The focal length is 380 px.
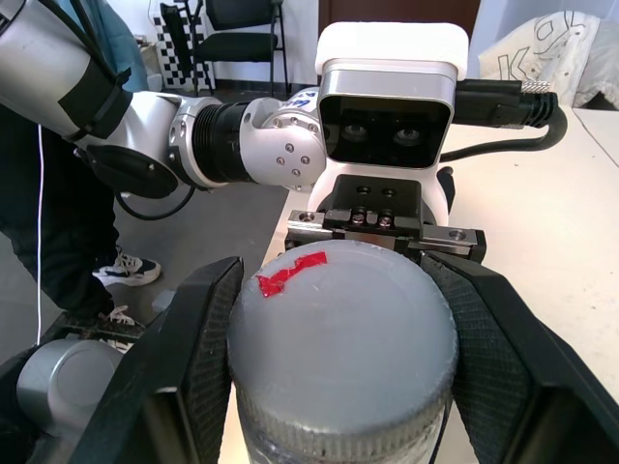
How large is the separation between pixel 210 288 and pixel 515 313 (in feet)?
0.193

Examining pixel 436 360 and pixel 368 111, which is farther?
pixel 368 111

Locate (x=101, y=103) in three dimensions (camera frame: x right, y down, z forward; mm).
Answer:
(-135, -83, 250)

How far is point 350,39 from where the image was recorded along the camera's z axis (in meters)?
0.121

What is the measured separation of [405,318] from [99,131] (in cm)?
25.0

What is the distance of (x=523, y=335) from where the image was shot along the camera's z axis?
0.063 m

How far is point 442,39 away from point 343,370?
4.07 inches

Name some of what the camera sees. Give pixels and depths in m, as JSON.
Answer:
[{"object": "lid", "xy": [340, 333], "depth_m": 0.077}]

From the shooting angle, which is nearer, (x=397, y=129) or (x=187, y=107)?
(x=397, y=129)

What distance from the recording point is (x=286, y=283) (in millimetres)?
87

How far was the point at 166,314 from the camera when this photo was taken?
0.072m

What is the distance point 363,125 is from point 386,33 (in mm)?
30

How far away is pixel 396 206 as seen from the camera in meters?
0.147

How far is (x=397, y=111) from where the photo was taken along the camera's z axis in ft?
0.407

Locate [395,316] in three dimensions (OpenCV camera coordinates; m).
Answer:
(0.019, 0.018, 0.080)

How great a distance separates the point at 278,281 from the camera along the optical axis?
0.088m

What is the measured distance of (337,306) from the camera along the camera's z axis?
8.2 centimetres

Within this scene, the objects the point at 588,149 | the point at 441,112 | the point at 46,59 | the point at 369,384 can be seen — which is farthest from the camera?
the point at 588,149
